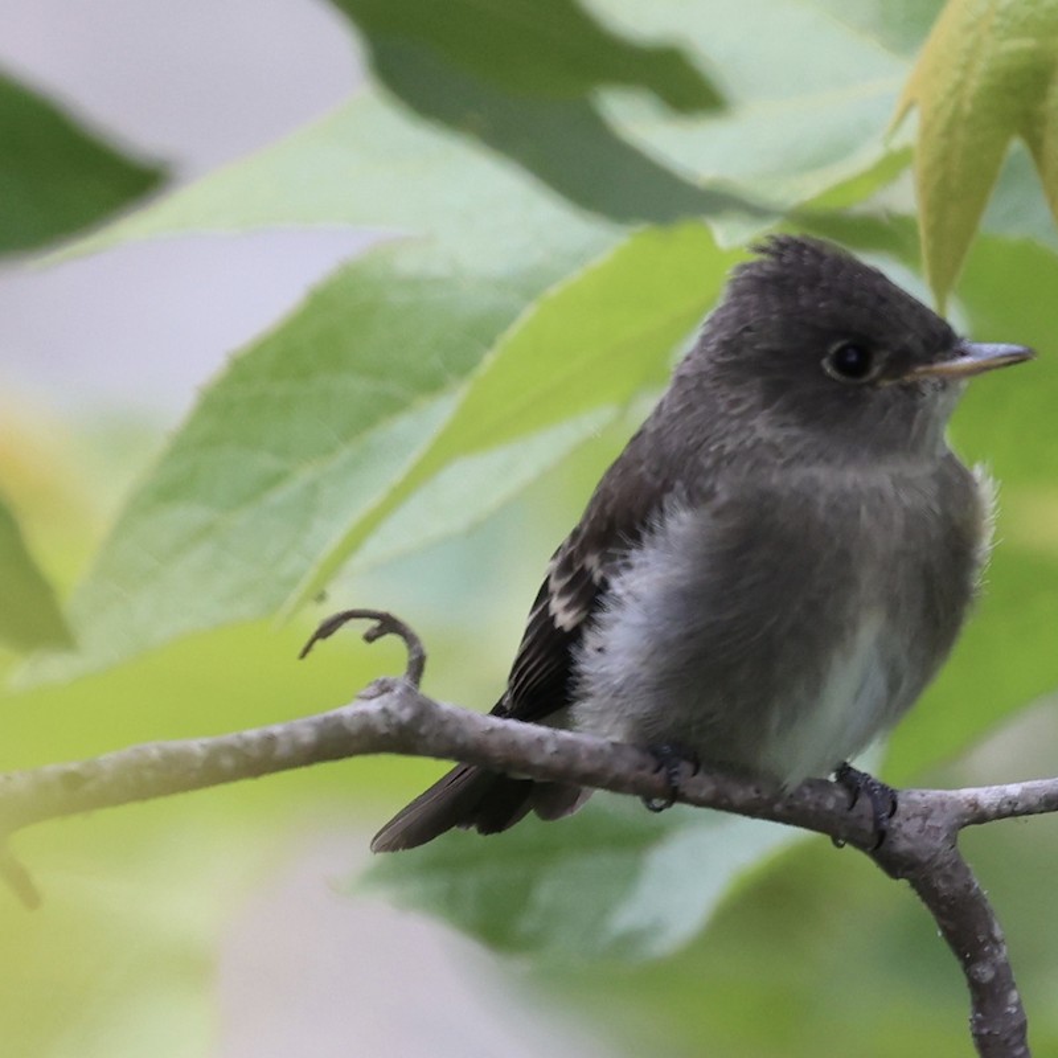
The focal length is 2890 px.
Input: What depth does the camera see the perched bird at 759,546 at?
[1] 0.470 meters [2] 0.731 meters
Output: 1
Input: What distance separates point 816,302 from the camera?
[1] 0.504 meters [2] 0.342 meters [3] 0.232 meters [4] 0.158 meters
Output: 1
Input: Depth of point 374,13 from the viewer?
[1] 1.122 meters [2] 0.543 meters [3] 0.127 meters [4] 0.263 meters
Output: 4
